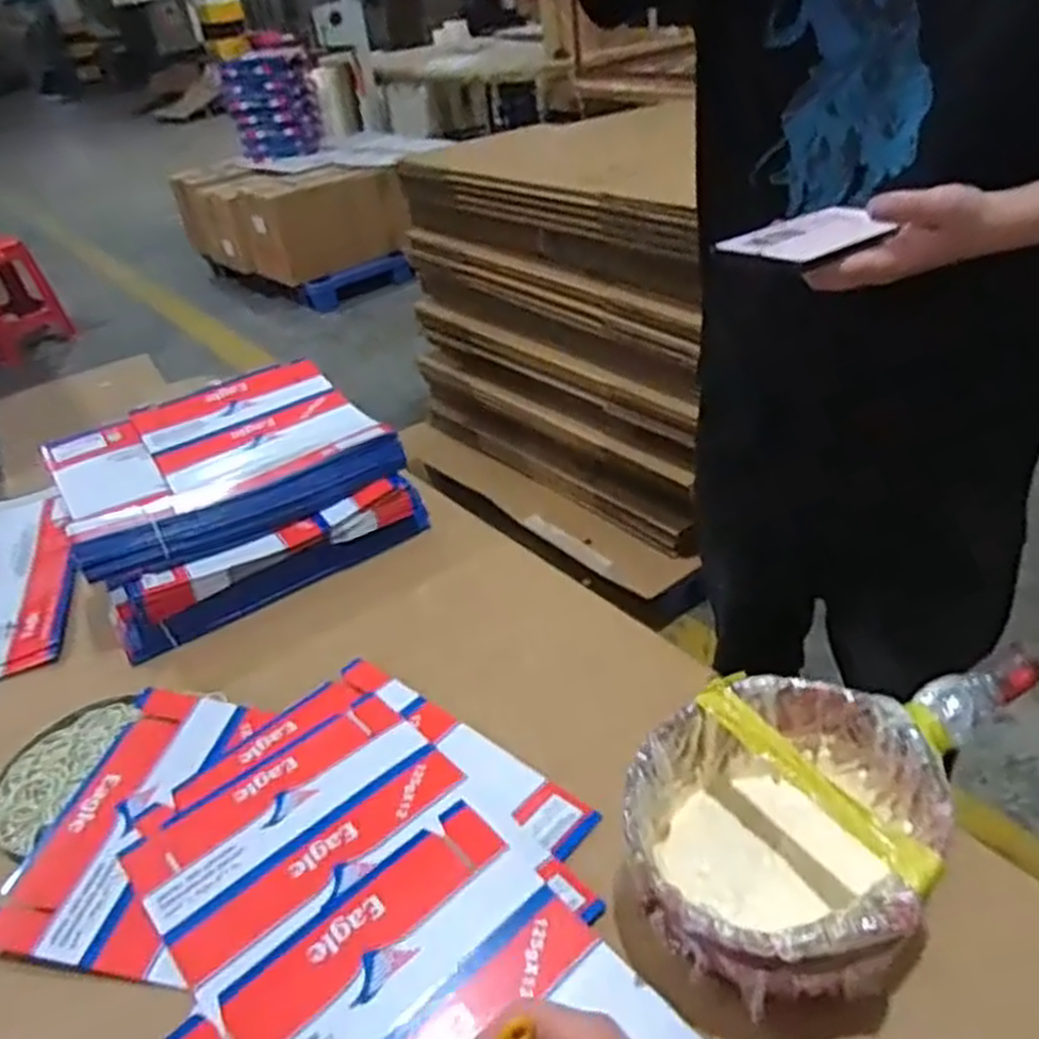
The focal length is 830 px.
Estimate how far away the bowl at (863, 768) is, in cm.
53.7
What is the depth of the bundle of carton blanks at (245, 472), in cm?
97.9
